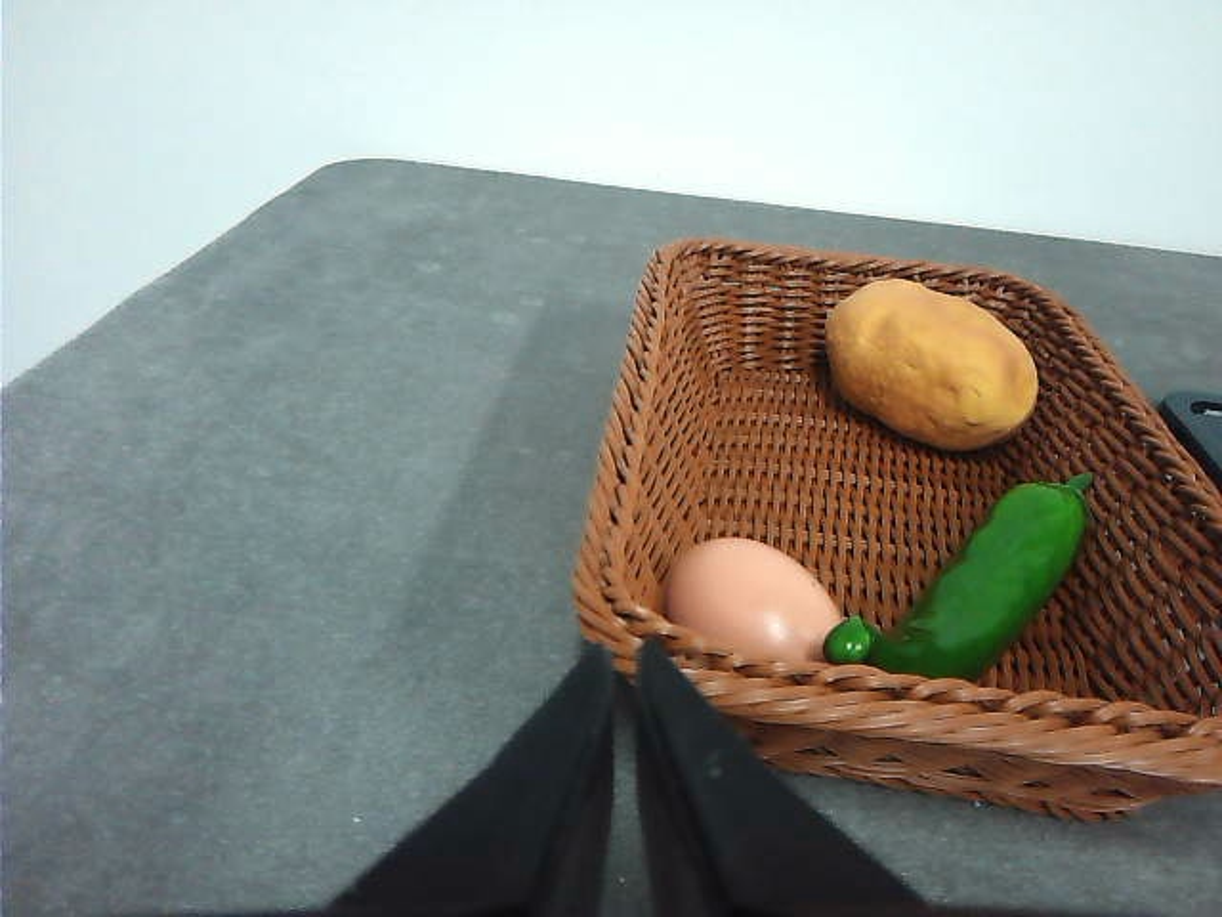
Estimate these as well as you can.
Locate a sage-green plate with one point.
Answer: I can't see the sage-green plate here.
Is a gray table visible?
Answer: yes
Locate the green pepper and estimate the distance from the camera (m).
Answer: x=984, y=583, 0.268 m
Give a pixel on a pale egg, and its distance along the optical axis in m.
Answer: x=749, y=598, 0.241 m
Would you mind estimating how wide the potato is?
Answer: 0.064 m
